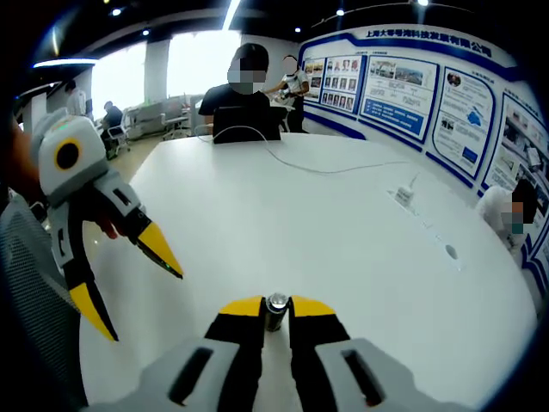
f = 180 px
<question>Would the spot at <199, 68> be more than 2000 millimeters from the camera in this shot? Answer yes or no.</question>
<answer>yes</answer>
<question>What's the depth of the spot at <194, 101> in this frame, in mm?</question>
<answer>Looks like 1082 millimeters.</answer>
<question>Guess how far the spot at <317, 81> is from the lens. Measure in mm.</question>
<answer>Around 3078 millimeters.</answer>
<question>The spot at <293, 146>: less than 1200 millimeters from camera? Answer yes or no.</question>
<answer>yes</answer>
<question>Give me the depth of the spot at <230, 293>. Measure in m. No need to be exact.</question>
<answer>Estimated at 0.16 meters.</answer>
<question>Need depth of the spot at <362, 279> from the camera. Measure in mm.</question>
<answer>Maybe 184 millimeters.</answer>
